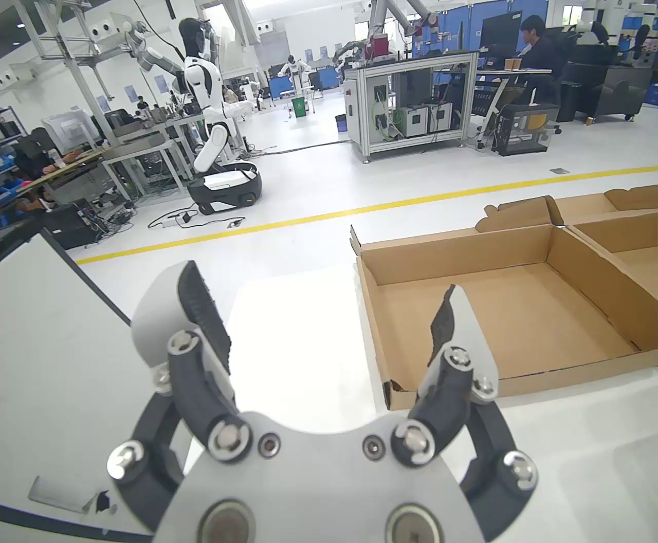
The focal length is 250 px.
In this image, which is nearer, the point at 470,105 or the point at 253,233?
the point at 253,233

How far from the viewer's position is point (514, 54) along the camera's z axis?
209.2 cm

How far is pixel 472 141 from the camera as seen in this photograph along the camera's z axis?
2.771 metres

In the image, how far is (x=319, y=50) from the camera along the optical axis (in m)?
5.058

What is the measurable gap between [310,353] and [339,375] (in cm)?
5.5

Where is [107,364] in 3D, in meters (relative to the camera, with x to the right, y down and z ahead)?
(-0.427, 0.179, 0.467)

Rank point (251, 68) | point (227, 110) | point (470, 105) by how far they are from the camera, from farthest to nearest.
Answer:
point (251, 68) > point (470, 105) > point (227, 110)

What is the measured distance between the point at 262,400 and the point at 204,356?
269 mm

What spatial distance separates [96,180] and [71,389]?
3986mm

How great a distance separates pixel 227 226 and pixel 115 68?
3.950 m

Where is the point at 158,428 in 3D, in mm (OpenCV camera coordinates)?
(-49, 46, 71)

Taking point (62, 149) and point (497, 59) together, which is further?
point (62, 149)

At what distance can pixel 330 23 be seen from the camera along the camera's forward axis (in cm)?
472.6

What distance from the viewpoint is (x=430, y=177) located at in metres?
2.286

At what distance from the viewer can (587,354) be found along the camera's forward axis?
10.52 inches

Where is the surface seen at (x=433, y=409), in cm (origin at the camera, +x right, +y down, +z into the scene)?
(3.1, 3.6, 6.6)

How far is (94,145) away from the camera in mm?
3079

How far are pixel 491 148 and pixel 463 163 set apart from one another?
23.98 inches

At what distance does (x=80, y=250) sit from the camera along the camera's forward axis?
240.2cm

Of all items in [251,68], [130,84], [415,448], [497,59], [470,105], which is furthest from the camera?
[251,68]

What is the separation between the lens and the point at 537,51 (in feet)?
7.012

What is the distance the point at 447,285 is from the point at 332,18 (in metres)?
6.747

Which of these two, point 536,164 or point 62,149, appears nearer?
point 536,164
